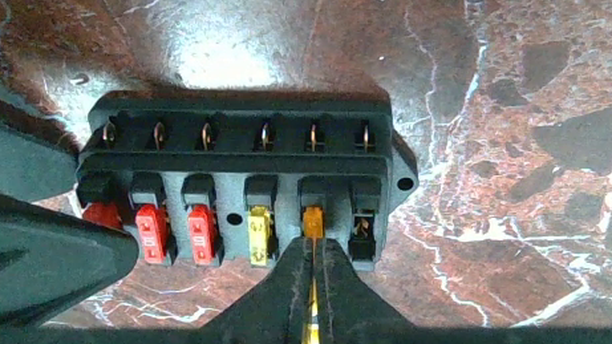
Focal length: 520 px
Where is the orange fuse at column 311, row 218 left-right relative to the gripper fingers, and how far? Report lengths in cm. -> right: 0.4 cm
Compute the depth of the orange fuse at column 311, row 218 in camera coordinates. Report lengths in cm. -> 14.4 cm
